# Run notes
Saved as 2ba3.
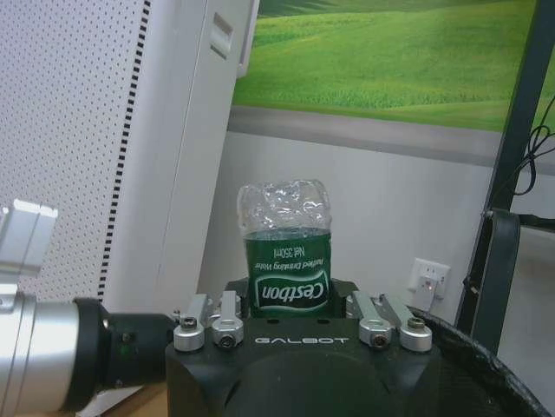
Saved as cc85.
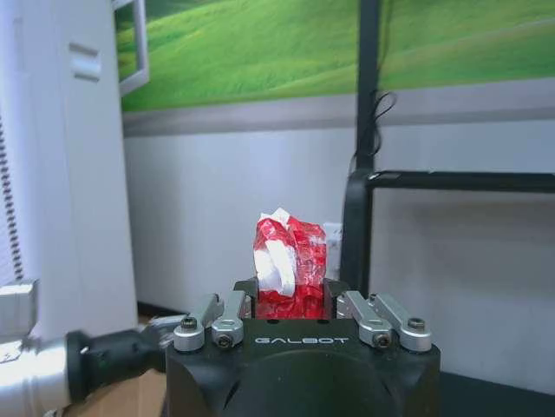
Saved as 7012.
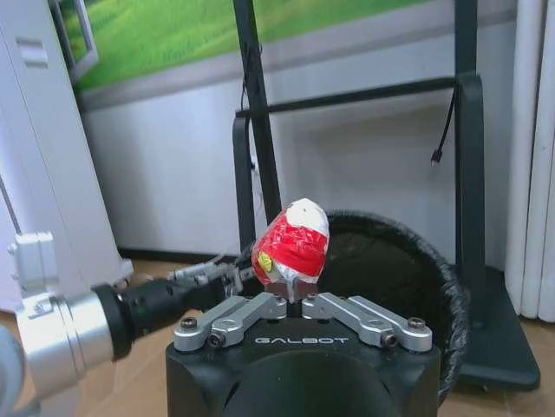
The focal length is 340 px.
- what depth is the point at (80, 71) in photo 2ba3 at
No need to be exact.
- 0.63 m.
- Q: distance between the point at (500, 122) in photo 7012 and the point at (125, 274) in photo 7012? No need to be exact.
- Best guess: 1.29 m.
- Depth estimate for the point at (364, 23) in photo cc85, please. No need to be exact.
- It's 0.69 m away.
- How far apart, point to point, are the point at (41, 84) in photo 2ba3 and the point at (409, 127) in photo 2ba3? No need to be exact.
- The distance is about 0.85 m.
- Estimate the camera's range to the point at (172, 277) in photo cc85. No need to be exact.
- Its depth is about 1.23 m.
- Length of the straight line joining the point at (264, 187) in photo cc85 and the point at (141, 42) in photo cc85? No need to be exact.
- They're about 0.64 m apart.
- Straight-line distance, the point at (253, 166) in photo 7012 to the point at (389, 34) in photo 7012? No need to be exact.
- My estimate is 0.55 m.
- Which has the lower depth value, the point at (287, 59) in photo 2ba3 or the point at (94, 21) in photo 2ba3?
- That's the point at (94, 21) in photo 2ba3.
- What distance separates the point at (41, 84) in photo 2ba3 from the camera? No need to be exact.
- Depth: 0.68 m.
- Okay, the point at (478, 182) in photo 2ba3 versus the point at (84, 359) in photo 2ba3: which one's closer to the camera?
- the point at (84, 359) in photo 2ba3
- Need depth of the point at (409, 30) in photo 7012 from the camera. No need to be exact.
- 0.86 m from the camera.
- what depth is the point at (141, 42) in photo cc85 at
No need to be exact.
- It's roughly 1.10 m from the lens.
